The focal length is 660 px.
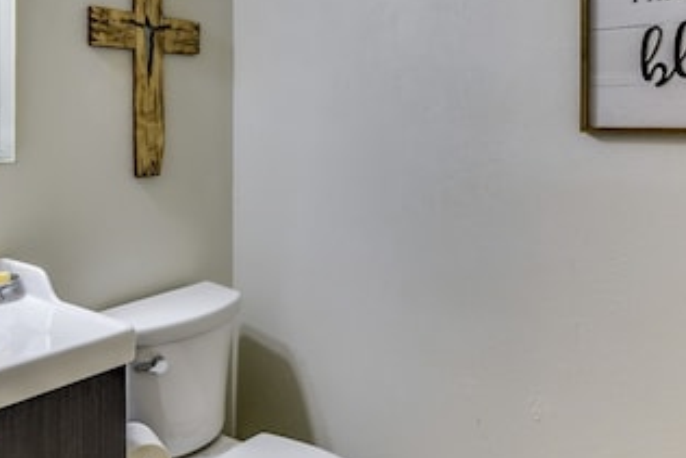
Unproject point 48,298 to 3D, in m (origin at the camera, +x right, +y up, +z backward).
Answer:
(-0.63, -0.15, -1.34)

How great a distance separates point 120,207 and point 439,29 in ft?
3.17

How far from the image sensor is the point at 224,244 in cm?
212

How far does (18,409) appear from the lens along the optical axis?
989 millimetres

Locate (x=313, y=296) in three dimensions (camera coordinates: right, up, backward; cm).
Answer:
(-10, -19, -202)

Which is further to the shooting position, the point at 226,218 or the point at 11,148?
the point at 226,218

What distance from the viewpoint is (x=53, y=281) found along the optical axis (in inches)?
61.9

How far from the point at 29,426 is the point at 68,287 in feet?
2.15

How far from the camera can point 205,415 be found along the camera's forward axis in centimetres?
174

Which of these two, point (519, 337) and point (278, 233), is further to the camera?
point (278, 233)

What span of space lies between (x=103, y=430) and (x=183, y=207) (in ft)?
2.95

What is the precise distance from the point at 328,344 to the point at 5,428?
3.73 feet

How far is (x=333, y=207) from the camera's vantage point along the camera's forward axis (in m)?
1.95

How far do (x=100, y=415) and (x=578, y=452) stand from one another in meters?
1.09

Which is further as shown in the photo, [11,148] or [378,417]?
[378,417]

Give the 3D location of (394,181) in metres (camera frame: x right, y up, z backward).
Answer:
(0.13, 0.13, -1.84)

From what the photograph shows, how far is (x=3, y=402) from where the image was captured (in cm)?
95

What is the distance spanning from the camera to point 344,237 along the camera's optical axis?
1.94 metres

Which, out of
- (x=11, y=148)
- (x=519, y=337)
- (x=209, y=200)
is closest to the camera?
(x=11, y=148)

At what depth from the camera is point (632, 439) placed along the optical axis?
164 cm

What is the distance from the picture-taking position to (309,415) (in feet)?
6.84

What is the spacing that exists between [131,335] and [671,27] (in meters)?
1.24

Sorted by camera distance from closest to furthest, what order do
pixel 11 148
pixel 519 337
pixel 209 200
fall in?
pixel 11 148 → pixel 519 337 → pixel 209 200
